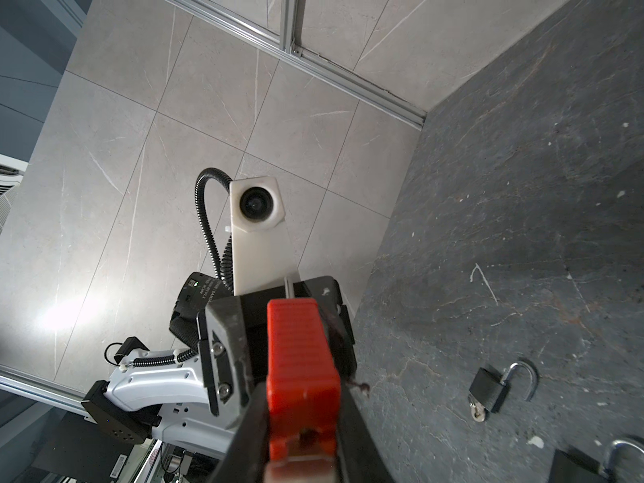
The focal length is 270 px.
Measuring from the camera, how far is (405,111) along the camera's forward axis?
31.62 inches

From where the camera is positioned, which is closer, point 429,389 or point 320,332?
point 320,332

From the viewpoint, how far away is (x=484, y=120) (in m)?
0.495

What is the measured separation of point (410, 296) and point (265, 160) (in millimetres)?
509

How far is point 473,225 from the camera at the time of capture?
42.1 centimetres

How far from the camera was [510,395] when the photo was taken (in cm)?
28.2

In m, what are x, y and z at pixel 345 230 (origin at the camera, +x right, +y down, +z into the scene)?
(0.063, -0.031, 0.799)

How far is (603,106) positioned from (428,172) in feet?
1.049

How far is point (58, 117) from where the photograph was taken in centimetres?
65.4

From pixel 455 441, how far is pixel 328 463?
324mm

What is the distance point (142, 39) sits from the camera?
0.691m

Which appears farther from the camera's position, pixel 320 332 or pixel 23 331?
pixel 23 331

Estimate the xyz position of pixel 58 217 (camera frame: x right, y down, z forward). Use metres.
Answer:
(-0.689, -0.059, 0.656)

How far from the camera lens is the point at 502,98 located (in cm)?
46.9

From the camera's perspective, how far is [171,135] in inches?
27.86

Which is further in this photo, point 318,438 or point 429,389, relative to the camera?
point 429,389

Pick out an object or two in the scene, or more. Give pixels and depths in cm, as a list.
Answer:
- matt black padlock [486,389]: 29.6 cm
- red plastic padlock [303,363]: 7.8 cm
